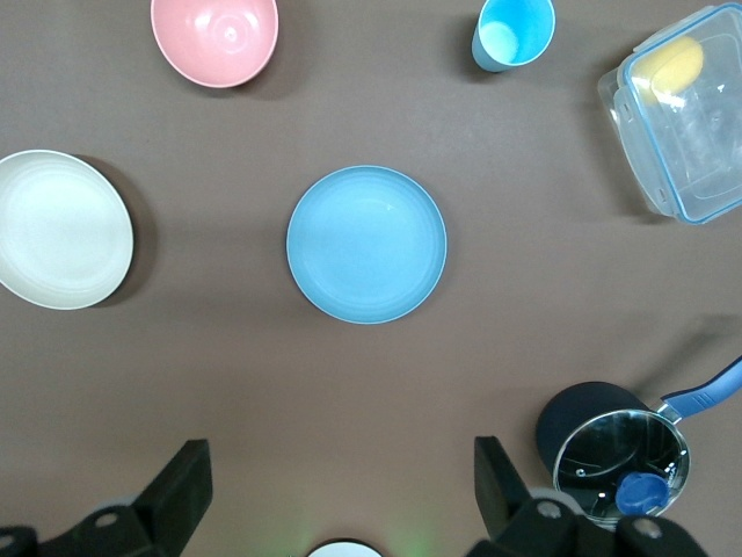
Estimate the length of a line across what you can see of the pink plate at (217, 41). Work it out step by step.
Physical size ≈ 13.0 cm
Edges: (158, 44), (275, 44)
Size in the image = 275 - 158 = 117 px
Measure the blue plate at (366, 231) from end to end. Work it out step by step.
Physical size ≈ 19.9 cm
Edges: (286, 244), (445, 244)
Size in the image = 445 - 286 = 159 px
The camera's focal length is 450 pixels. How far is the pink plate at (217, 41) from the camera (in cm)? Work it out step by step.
Depth = focal length × physical size / size in the image = 450 × 13.0 / 117 = 50.0 cm
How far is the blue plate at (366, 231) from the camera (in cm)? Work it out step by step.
Depth = focal length × physical size / size in the image = 450 × 19.9 / 159 = 56.3 cm
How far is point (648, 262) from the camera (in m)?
0.579
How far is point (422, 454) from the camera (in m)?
0.633
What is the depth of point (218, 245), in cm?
57.3
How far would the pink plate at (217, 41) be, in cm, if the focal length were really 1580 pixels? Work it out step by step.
Depth = focal length × physical size / size in the image = 1580 × 13.0 / 117 = 175.6 cm
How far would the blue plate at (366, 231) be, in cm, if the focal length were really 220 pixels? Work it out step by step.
Depth = focal length × physical size / size in the image = 220 × 19.9 / 159 = 27.5 cm
